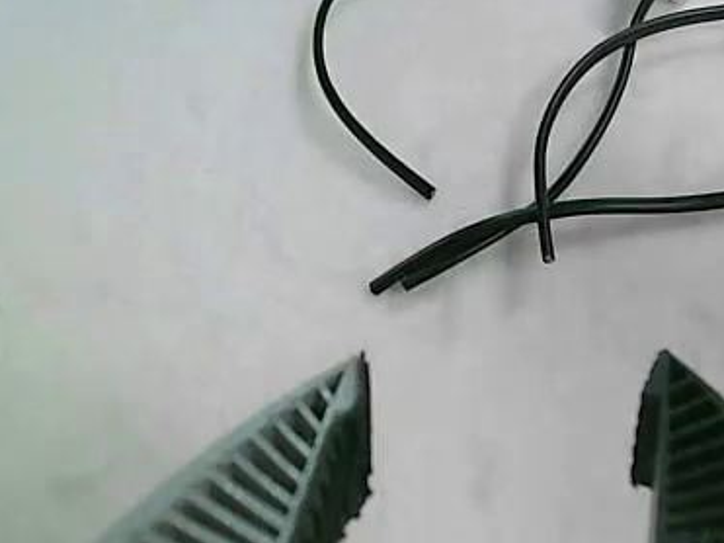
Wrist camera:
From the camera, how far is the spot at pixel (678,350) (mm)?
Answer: Depth: 227 millimetres.
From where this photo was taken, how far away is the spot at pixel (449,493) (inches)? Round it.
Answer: Roughly 9 inches.
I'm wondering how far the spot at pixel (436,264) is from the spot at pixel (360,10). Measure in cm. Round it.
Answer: Straight line: 11 centimetres.
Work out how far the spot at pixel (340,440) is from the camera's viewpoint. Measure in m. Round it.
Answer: 0.11 metres from the camera.
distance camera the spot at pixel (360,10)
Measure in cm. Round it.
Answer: Looks like 30 centimetres.
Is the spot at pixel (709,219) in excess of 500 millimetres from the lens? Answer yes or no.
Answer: no
